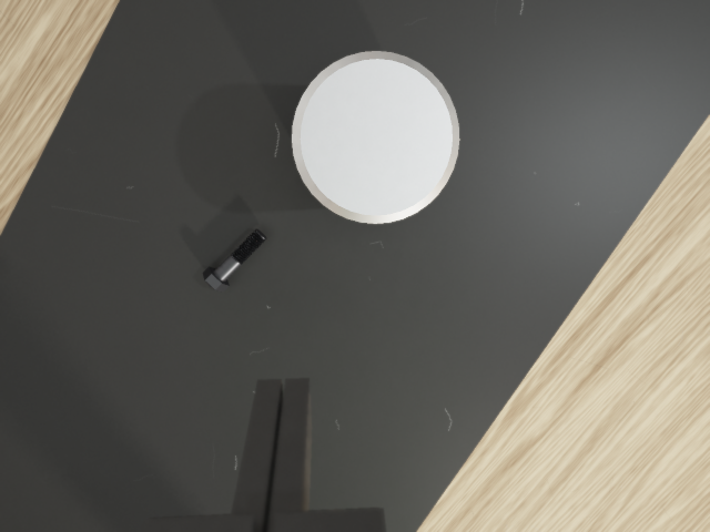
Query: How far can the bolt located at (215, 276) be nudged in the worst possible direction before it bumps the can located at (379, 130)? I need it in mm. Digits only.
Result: 47
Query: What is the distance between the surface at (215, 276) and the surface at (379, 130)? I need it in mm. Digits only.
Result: 159
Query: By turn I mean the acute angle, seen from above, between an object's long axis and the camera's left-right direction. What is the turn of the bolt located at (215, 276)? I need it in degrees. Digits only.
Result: 44
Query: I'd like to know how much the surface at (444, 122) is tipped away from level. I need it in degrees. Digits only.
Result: 1
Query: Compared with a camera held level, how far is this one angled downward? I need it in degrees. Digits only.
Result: 79
